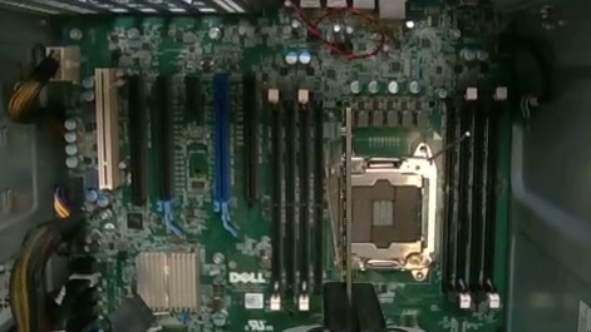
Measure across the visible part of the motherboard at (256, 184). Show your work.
True size ≈ 30.8 cm
Edge pixels: (86, 205), (507, 154)
Size in the image = √((507 - 86)² + (205 - 154)²) = 424 px
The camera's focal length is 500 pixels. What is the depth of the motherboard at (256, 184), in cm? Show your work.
Distance = focal length × true size / size in the image = 500 × 30.8 / 424 = 36.3 cm
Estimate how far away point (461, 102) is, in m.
0.351
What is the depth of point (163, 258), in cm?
36.2
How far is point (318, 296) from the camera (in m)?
0.364
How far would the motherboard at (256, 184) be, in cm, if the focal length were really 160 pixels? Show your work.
Distance = focal length × true size / size in the image = 160 × 30.8 / 424 = 11.6 cm
